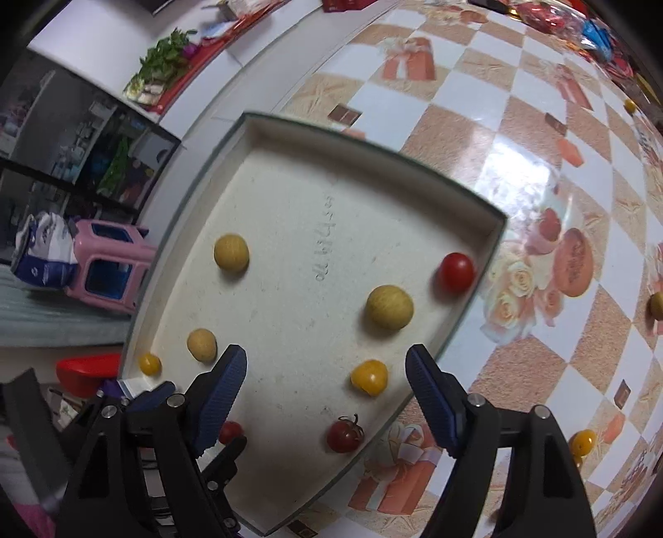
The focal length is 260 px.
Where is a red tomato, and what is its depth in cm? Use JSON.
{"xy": [454, 273], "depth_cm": 12.9}
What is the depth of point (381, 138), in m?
0.174
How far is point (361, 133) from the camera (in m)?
0.178
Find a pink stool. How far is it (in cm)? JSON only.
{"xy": [114, 255], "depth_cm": 78.8}
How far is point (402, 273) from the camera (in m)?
0.153
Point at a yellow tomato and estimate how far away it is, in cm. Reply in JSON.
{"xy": [369, 376], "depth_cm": 13.5}
